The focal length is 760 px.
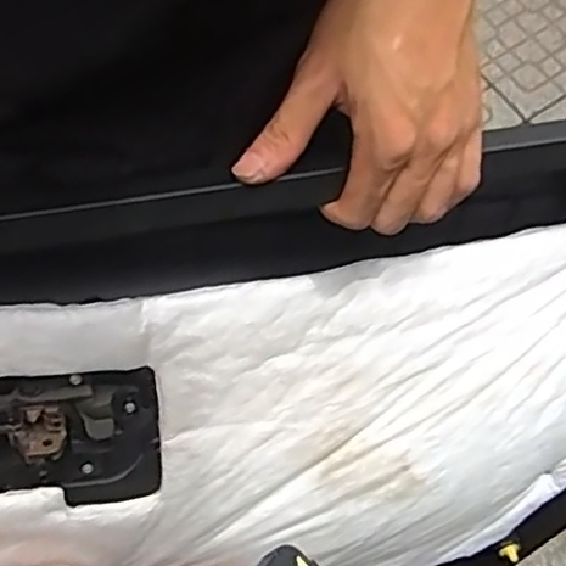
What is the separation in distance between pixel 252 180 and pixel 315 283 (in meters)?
0.109

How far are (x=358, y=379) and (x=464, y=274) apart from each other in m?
0.096

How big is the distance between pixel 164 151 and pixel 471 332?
25.3 cm

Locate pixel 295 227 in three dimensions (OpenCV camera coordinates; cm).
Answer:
(0.7, -3.4, 47.7)

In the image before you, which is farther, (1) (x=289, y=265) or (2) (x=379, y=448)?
(2) (x=379, y=448)

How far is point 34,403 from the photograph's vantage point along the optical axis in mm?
450

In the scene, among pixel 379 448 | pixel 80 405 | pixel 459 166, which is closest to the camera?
pixel 459 166

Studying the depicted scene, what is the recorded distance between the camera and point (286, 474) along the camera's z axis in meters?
0.518

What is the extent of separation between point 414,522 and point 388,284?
0.209 meters

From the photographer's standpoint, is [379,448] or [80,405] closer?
[80,405]

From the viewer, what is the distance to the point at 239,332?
45.7 centimetres

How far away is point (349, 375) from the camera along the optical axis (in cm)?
49.9

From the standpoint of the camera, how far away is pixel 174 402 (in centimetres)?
46.9

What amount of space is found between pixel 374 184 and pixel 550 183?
0.203m

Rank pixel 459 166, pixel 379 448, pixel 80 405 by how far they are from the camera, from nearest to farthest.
pixel 459 166
pixel 80 405
pixel 379 448

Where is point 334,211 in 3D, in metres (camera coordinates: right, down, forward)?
(0.026, -0.036, 0.394)

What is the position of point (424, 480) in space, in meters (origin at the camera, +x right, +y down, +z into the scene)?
(0.105, 0.148, 0.558)

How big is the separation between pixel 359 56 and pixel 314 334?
0.597 ft

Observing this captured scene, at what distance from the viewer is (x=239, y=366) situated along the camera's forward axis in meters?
0.468

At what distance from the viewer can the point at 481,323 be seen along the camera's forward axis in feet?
1.708

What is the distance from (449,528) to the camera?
600mm

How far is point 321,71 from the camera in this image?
1.202ft
